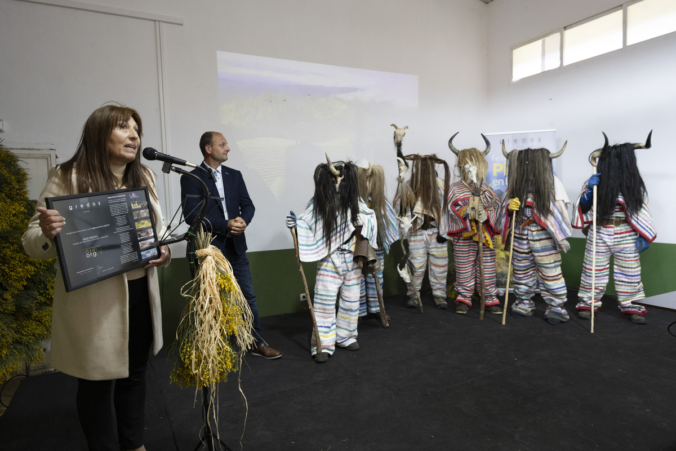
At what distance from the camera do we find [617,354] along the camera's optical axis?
3076mm

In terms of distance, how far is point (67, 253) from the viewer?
4.36 feet

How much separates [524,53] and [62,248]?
577 cm

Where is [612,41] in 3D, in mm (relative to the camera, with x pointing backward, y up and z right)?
(-4520, 1975, 2952)

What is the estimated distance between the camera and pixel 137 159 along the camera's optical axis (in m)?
1.68

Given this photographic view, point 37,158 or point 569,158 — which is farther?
point 569,158

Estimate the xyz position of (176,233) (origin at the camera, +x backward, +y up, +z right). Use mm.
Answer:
(-3652, -66, -1405)

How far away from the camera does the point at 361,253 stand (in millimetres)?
3135

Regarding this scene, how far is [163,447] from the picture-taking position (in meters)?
2.08

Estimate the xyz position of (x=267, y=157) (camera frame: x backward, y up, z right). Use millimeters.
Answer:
(-4270, 696, -719)

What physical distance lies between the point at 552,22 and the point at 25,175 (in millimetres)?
5635

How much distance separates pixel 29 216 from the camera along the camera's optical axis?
9.55 feet

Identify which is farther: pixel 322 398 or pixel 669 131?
pixel 669 131

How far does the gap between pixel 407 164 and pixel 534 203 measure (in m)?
1.26

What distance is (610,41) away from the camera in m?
4.54

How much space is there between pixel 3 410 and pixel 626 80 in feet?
20.1

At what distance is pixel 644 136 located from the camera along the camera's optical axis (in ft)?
13.9

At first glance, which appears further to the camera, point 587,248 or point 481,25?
point 481,25

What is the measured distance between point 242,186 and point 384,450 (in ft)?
6.95

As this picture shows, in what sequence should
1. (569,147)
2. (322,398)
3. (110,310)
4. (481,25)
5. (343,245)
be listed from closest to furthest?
(110,310) < (322,398) < (343,245) < (569,147) < (481,25)

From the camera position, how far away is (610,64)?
178 inches

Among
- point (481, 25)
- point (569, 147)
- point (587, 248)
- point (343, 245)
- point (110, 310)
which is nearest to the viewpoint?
point (110, 310)

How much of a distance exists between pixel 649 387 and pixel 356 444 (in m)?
1.89
